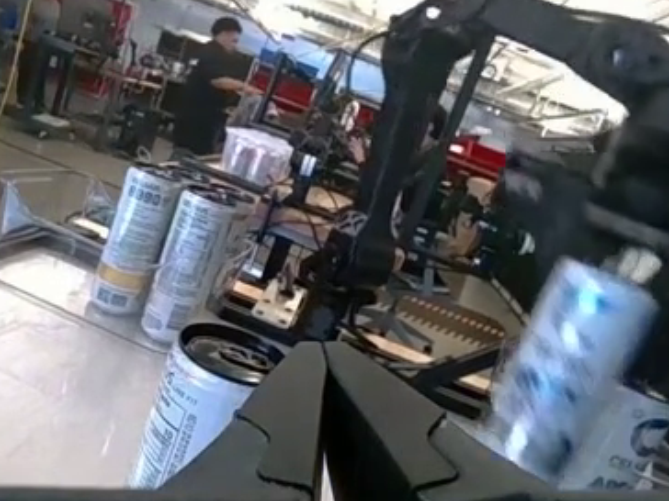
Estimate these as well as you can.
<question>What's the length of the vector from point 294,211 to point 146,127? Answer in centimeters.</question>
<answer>About 329.9 centimeters apart.</answer>
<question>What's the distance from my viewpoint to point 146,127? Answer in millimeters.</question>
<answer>Maybe 4660 millimeters.</answer>
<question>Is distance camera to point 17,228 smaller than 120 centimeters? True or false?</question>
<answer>true</answer>
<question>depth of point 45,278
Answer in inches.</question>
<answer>It's about 25.0 inches away.</answer>
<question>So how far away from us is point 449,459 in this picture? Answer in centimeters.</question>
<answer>Depth: 6.4 centimeters.</answer>
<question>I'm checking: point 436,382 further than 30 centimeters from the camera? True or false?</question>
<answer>true</answer>
